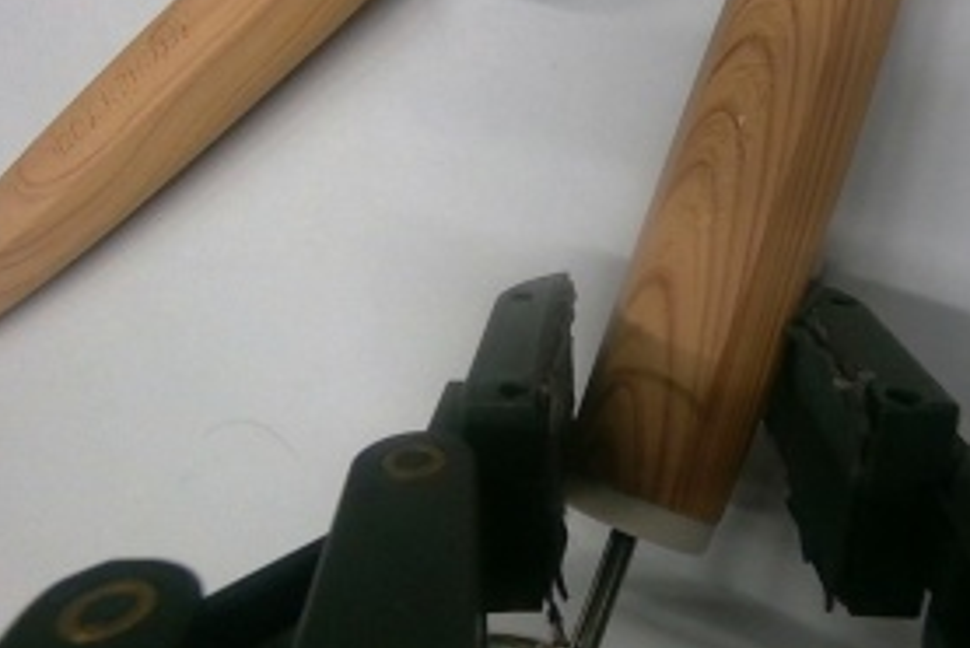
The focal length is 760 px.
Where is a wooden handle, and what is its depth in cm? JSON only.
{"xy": [726, 260], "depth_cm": 8.7}
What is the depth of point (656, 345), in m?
0.09
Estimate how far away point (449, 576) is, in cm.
5.7
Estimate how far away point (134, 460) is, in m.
0.15
